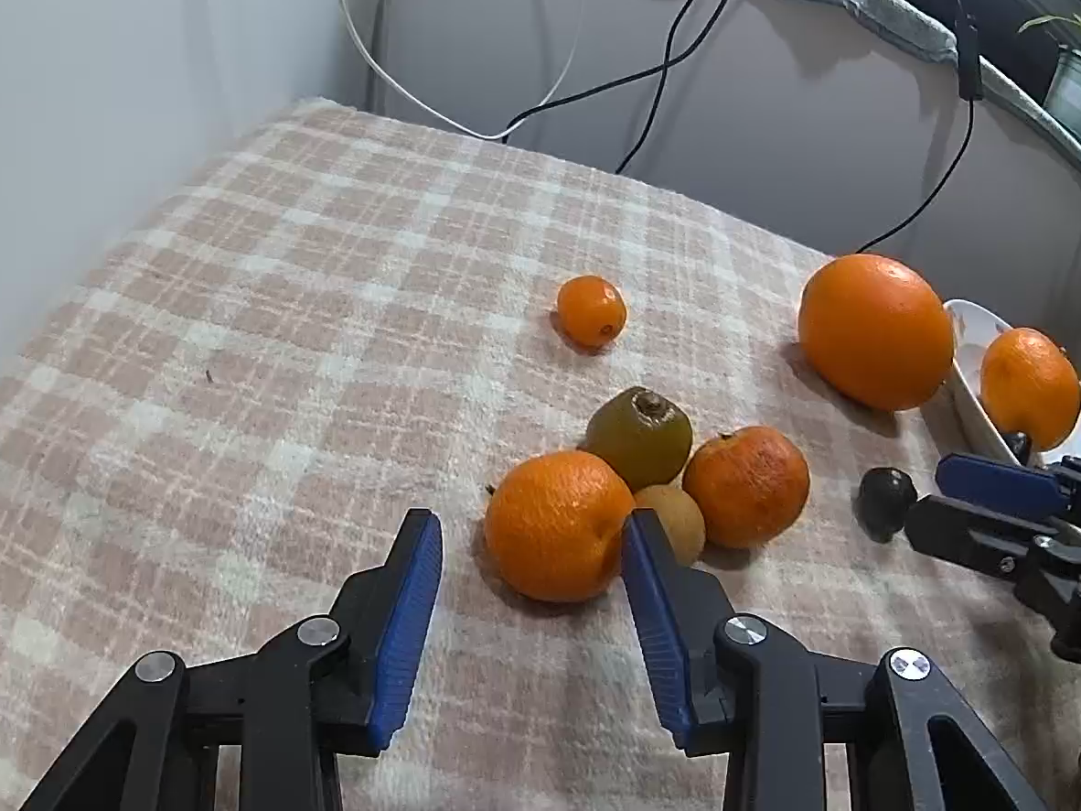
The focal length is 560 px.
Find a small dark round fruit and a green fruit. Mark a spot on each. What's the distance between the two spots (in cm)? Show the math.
Small dark round fruit: at (886, 492), depth ≈ 17.2 cm
Green fruit: at (642, 434), depth ≈ 15.5 cm
Difference across the image ≈ 10.1 cm
Depth difference = 17.2 - 15.5 = 1.7 cm
Total distance = sqrt(difference across the image^2 + depth difference^2) = sqrt(10.1^2 + 1.7^2) = 10.2 cm
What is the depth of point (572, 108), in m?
0.441
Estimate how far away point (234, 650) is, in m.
0.105
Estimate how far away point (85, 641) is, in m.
0.091
